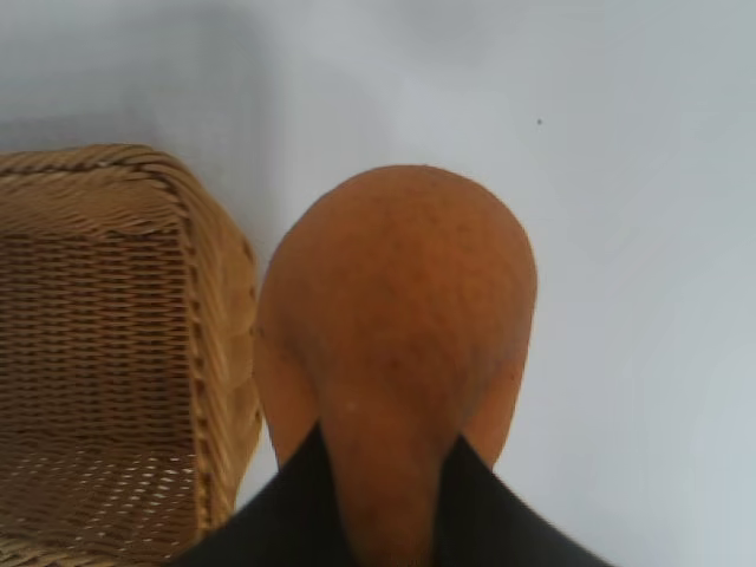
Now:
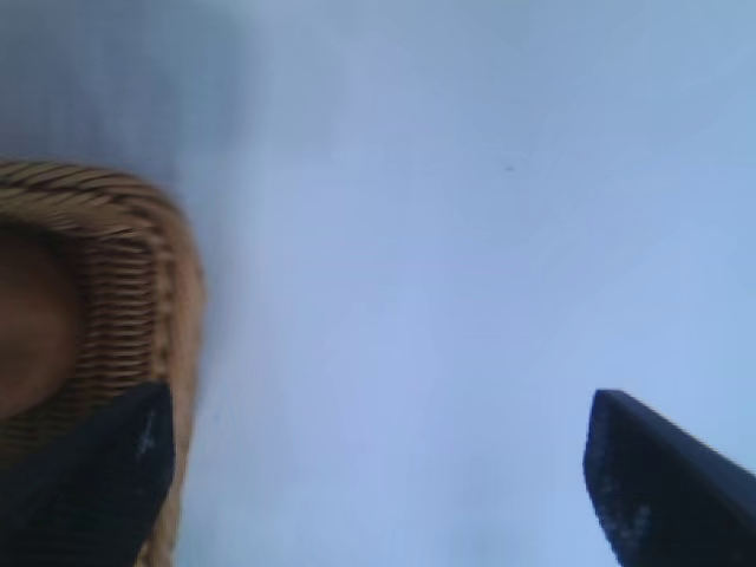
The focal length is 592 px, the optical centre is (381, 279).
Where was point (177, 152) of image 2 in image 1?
[233, 139]
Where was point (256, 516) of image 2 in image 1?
hidden
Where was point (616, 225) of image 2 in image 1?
[686, 154]
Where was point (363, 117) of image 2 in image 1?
[398, 80]
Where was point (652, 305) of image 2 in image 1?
[745, 242]
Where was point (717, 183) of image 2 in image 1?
out of view
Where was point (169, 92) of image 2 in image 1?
[223, 85]
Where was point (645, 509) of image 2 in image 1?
on the gripper
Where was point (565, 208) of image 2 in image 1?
[623, 143]
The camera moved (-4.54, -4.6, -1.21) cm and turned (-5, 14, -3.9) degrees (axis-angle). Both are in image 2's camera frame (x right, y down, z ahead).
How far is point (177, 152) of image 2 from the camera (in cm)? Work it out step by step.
Same point in image 1: (233, 139)
Lens distortion: small
Corrected for the turn = (233, 139) rotated by (5, -14, 3.9) degrees = (73, 50)
Parallax in x = 73 − 177 = -104 px
Pixels from centre = 73 − 381 = -308 px
Depth = (focal length × move right − pixels from centre × move ahead) / parallax = (592 × (-4.54) − (-308) × (-1.21)) / (-104) = (-2687.68 − 372.68) / (-104) = -3060.36 / (-104) = 29.4 cm
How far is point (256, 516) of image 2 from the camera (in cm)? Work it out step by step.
Same point in image 1: hidden, so can't triangulate
Depth by eye ≈ 32.9 cm
